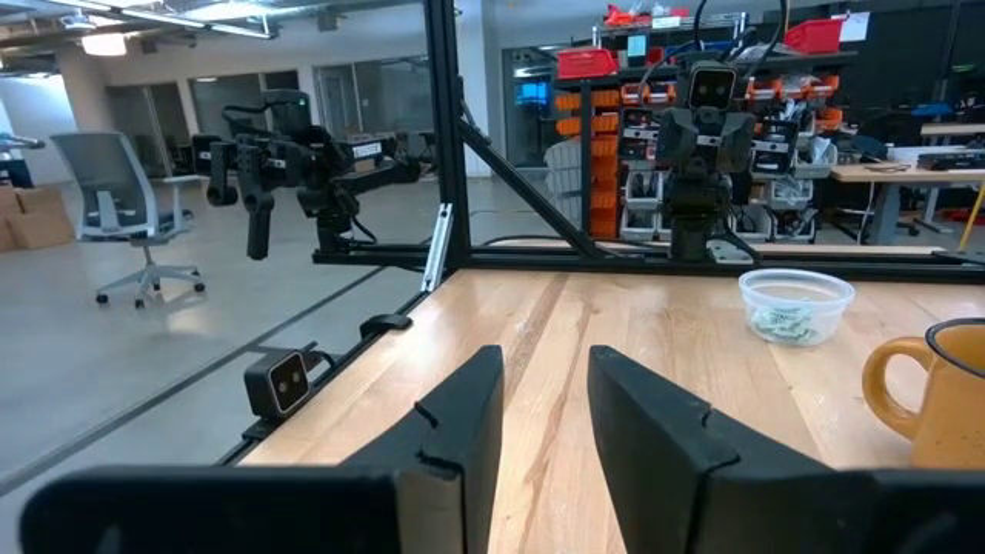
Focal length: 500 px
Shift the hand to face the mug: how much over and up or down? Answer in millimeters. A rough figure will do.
255 right, then 130 down

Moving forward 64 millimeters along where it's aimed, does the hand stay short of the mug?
yes

